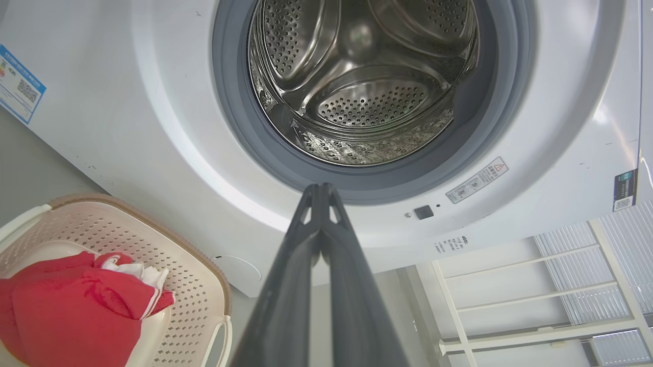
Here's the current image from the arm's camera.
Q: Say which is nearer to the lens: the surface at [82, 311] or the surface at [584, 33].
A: The surface at [584, 33].
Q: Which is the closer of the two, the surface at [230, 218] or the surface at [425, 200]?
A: The surface at [425, 200].
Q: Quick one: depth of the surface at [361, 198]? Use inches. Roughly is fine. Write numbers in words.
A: Fifteen inches.
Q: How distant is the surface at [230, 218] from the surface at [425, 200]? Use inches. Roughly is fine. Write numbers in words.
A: Twelve inches.
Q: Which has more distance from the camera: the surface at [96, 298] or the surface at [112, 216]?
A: The surface at [112, 216].
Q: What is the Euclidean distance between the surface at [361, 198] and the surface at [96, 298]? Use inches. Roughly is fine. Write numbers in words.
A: Fourteen inches.
